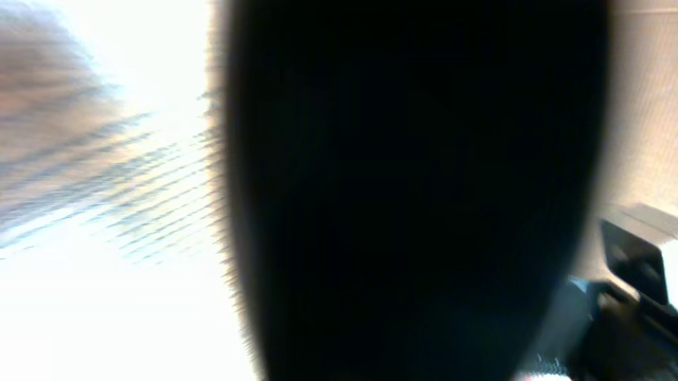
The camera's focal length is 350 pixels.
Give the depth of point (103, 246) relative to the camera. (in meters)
0.180 m

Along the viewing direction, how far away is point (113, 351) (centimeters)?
20.1 cm

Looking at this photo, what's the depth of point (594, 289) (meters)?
0.216 m

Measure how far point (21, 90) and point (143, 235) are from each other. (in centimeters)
8.5 cm

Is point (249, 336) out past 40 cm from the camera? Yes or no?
No

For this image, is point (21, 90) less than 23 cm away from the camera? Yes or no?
Yes

